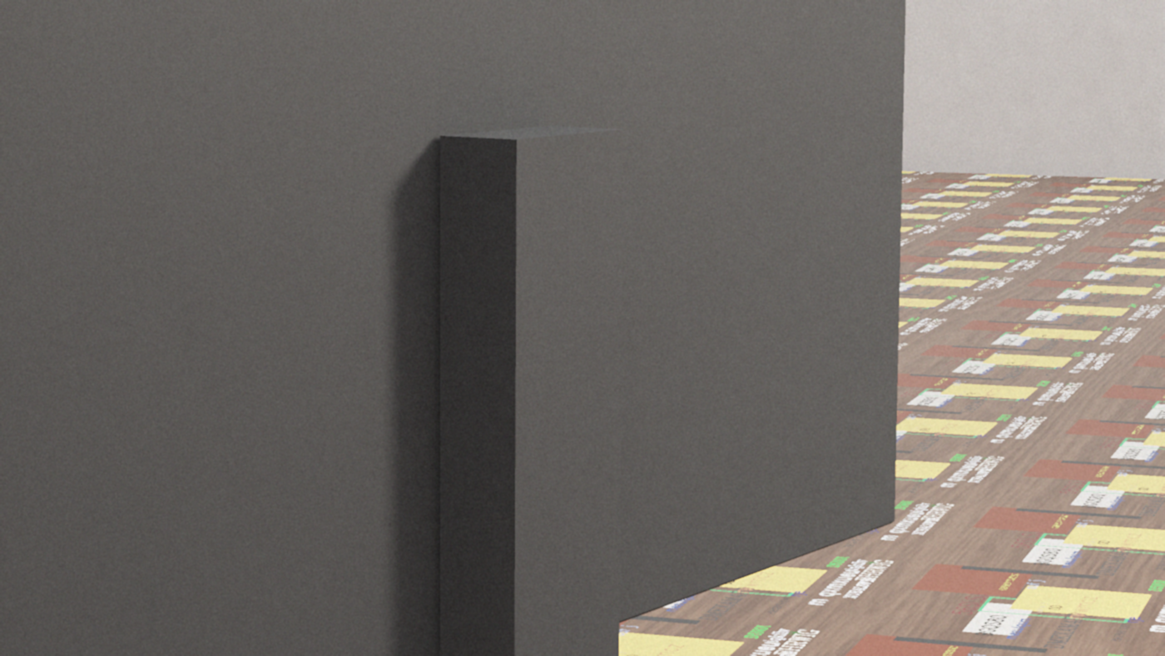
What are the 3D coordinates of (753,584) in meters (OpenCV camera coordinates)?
(0.089, 0.134, 1.527)

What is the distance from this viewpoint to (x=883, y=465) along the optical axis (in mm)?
1049

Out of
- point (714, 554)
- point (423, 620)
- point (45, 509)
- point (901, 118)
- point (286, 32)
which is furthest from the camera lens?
point (901, 118)

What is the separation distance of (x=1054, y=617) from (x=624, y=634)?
22.0 cm

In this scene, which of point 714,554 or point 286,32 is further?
point 714,554

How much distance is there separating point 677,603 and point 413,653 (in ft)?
2.237

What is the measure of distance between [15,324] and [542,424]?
0.186 m

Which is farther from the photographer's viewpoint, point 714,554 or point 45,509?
point 714,554

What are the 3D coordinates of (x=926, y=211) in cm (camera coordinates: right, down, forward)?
(43.0, -14.5, 365.1)

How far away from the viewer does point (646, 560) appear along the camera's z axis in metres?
0.912

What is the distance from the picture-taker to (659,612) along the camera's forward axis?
4.799ft

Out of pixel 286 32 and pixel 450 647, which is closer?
pixel 286 32

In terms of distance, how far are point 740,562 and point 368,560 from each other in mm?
209

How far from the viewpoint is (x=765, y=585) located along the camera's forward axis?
1.525 metres

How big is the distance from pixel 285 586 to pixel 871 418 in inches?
13.22

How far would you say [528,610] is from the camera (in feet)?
2.648

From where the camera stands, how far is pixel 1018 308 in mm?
2691

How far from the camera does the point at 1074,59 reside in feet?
13.780

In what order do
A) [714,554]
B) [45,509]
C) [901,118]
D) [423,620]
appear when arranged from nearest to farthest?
[45,509] → [423,620] → [714,554] → [901,118]

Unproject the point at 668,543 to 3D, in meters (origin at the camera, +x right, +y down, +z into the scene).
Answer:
(0.027, 0.068, 0.923)

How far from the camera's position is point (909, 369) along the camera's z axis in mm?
2303

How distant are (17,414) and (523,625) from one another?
0.190 meters

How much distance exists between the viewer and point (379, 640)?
794 millimetres
